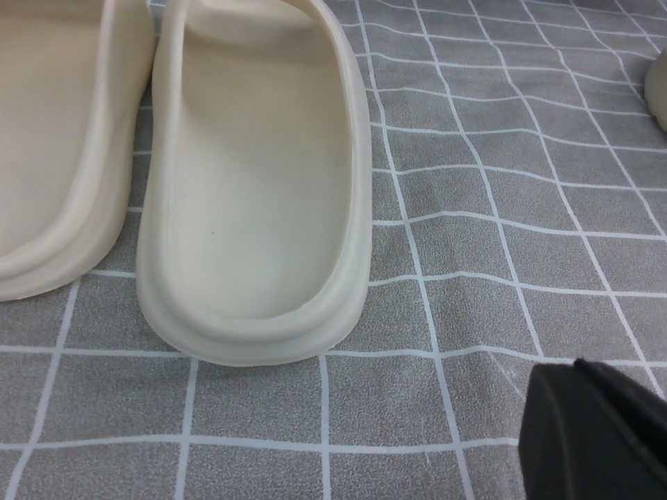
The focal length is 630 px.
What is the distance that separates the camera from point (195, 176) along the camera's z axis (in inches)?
10.52

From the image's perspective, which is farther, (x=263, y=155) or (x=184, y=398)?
(x=263, y=155)

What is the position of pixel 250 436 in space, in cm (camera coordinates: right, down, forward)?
(-2.7, 6.2, 20.6)

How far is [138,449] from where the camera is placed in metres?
0.197

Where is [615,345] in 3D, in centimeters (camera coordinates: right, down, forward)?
(11.8, 4.0, 26.5)

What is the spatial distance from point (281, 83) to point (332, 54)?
0.150ft

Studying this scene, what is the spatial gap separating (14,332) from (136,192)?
0.082 meters

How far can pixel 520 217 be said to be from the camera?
1.015ft

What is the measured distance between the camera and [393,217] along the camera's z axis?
293 mm

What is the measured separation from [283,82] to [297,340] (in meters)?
0.154

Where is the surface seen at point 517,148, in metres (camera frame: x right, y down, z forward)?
(0.102, -0.056, 0.349)

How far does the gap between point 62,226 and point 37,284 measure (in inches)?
0.89

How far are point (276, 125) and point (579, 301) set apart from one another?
161 millimetres

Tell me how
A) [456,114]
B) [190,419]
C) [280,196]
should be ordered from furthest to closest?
[456,114]
[280,196]
[190,419]

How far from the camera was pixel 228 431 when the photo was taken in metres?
0.206

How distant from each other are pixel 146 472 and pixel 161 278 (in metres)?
0.062

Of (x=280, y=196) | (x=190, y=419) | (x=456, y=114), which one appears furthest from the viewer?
(x=456, y=114)

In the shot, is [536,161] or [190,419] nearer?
[190,419]

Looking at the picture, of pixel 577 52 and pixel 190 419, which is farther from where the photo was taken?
pixel 577 52

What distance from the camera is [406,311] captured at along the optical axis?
0.256 m

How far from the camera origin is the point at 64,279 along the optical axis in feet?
0.748

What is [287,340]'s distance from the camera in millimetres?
213

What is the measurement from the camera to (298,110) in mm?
309
